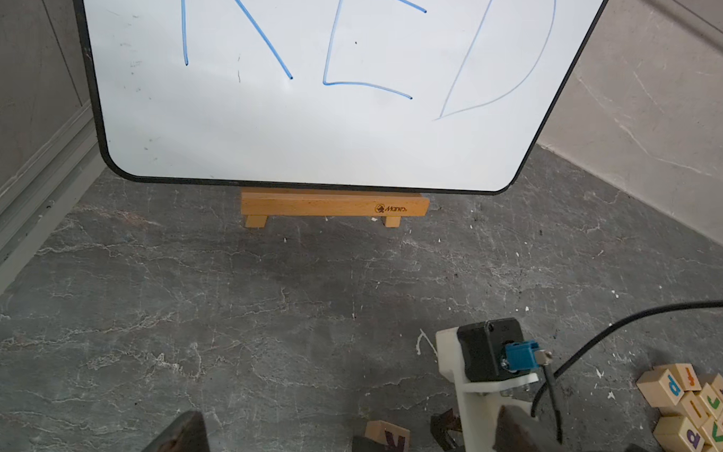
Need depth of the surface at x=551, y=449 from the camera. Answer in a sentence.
The depth is 76mm.
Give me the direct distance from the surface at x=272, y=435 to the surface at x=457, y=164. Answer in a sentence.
I'd say 301mm.
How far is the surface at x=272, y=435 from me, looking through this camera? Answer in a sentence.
The camera is 285mm from the surface at x=272, y=435.
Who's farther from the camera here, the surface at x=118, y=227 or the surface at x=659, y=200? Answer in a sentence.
I think the surface at x=659, y=200.
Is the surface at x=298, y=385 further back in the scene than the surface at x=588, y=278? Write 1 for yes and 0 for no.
0
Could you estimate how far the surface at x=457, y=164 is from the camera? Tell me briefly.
Roughly 387mm.
